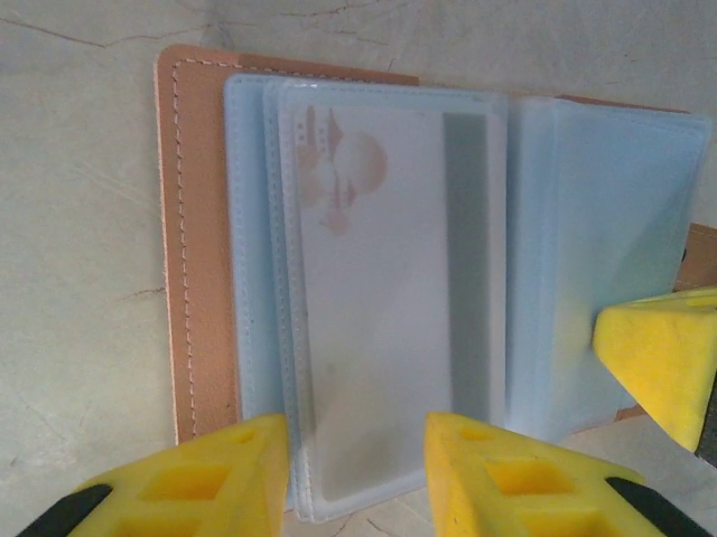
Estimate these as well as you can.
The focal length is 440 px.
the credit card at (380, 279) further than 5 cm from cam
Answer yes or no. yes
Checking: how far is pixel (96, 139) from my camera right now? ~8.6 cm
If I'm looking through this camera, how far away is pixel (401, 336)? ~10.3 cm
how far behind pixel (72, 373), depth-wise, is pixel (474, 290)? ~2.2 cm
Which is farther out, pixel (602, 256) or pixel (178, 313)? pixel (602, 256)
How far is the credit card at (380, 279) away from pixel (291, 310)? ~2.1 cm
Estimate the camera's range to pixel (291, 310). ~9.3 cm
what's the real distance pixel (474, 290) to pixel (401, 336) ~2.4 cm
